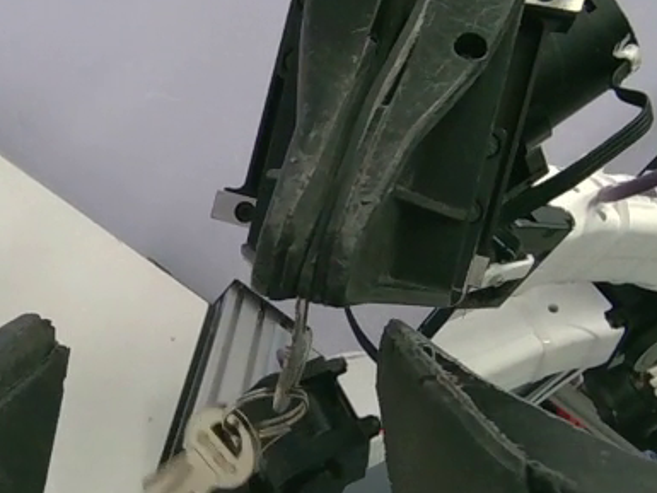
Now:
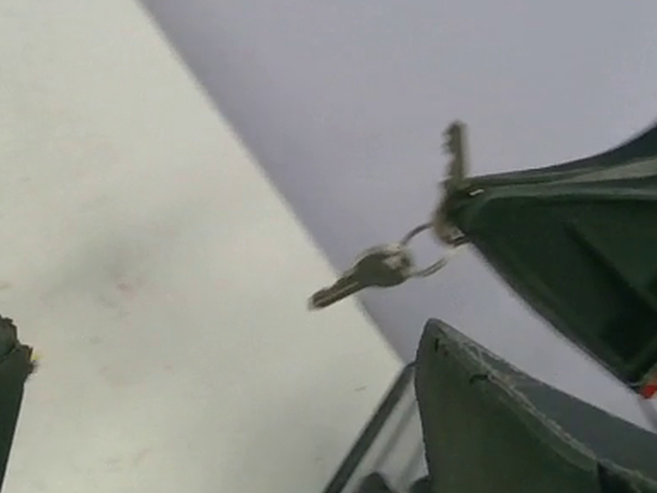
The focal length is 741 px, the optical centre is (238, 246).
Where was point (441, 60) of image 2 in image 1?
out of view
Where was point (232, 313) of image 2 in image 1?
[17, 307]
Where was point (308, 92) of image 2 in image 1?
[26, 67]
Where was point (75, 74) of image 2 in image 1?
out of view
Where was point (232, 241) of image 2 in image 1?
out of view
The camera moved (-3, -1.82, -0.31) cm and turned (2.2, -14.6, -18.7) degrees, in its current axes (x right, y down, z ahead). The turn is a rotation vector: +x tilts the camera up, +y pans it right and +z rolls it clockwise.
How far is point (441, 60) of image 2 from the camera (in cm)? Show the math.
Same point in image 1: out of view, so can't triangulate
Depth by eye ≈ 68.5 cm
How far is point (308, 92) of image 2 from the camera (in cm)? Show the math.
Same point in image 1: (26, 67)
Lens distortion: small
Without the rotation = (26, 67) rotated by (-2.2, 14.6, 18.7) degrees = (279, 75)
Disparity in x = 279 - 308 = -29 px
Pixels from centre = 279 - 238 = 41 px
Depth = (focal length × move right - pixels from centre × move ahead) / disparity = (741 × (-3) - 41 × (-0.31)) / (-29) = (-2223 - (-12.71)) / (-29) = -2210.29 / (-29) = 76.2 cm
